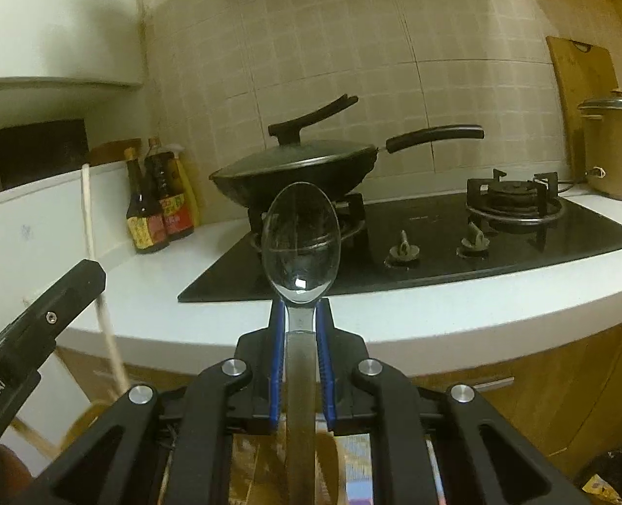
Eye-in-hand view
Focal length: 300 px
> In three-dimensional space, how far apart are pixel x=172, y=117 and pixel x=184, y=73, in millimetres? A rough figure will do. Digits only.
147
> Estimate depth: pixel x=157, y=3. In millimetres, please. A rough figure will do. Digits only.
651
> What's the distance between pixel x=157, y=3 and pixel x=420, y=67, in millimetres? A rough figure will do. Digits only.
891
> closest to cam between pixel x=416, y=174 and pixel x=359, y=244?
pixel x=359, y=244
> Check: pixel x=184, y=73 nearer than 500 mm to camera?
no
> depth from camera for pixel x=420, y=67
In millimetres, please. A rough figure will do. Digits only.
651
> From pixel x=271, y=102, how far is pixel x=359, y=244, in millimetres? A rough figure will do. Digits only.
522
